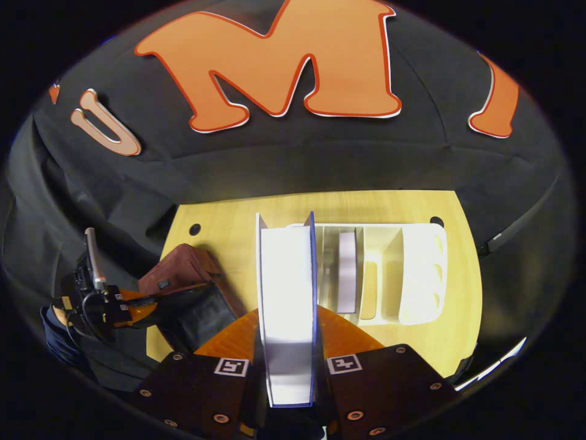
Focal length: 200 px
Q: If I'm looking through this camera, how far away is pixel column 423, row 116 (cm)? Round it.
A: 23 centimeters.
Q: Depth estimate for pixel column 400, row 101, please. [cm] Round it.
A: 21 centimeters.
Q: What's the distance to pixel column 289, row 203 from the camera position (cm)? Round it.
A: 66 centimeters.
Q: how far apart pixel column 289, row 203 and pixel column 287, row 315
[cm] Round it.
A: 57 centimeters.
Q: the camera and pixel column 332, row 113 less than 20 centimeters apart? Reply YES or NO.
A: NO.
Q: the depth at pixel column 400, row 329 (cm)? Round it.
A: 38 centimeters.
